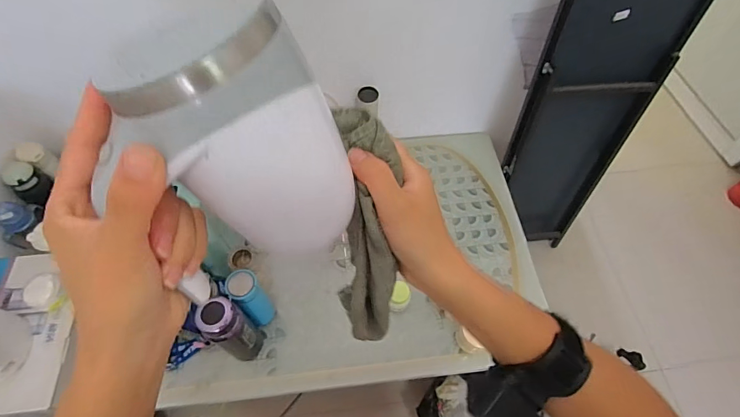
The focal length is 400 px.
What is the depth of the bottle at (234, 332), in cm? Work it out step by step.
Opposite edges: (203, 305), (256, 357)
Actual span ≈ 15.3 cm
Apparent span = √((256 − 203)² + (357 − 305)²) = 74 px
Depth = focal length × actual span ÷ apparent span = 400 × 15.3 ÷ 74 = 82.7 cm
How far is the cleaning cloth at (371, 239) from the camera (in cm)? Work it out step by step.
Opposite edges: (365, 109), (373, 341)
Actual span ≈ 16.8 cm
Apparent span = √((373 − 365)² + (341 − 109)²) = 232 px
Depth = focal length × actual span ÷ apparent span = 400 × 16.8 ÷ 232 = 29.0 cm
